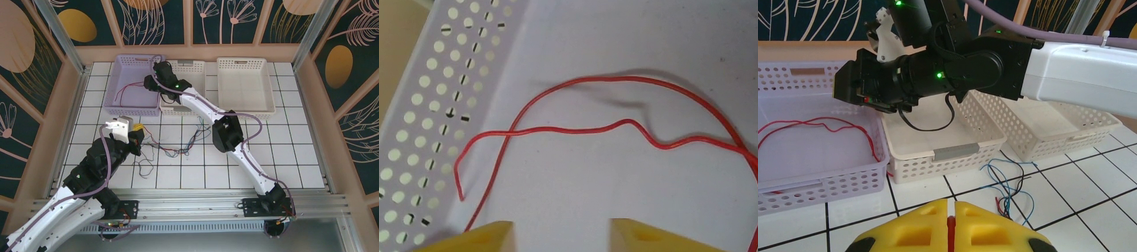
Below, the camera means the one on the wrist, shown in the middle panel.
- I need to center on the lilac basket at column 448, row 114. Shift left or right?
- Left
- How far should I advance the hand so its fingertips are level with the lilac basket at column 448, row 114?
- 19.1 cm
